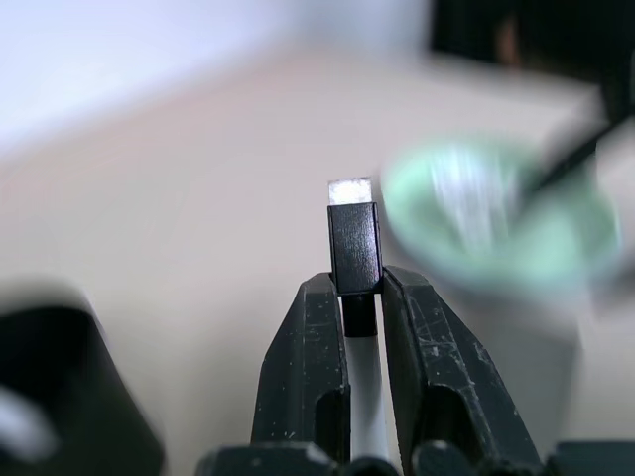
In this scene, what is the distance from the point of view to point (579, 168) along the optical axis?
0.280 meters

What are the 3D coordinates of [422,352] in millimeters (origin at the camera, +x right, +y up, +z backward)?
(18, -19, -66)

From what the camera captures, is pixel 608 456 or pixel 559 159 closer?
pixel 608 456

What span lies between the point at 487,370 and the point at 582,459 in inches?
0.66

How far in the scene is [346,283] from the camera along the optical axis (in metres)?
0.100

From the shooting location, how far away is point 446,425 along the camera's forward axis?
0.205 feet

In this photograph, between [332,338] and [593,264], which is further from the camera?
[593,264]

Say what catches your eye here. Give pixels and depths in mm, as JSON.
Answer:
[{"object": "usb connector", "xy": [355, 249], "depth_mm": 103}]

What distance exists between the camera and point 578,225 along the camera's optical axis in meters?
0.326

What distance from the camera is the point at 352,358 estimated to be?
99mm

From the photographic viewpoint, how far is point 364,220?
0.343 feet

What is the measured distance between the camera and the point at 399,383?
75 millimetres

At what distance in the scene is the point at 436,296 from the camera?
81mm

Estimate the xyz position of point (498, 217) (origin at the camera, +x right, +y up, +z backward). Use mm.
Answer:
(160, 20, -345)

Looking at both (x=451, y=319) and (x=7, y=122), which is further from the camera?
(x=7, y=122)

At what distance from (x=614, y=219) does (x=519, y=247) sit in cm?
9.1

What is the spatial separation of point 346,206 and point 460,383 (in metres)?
0.057

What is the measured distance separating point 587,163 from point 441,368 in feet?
0.929
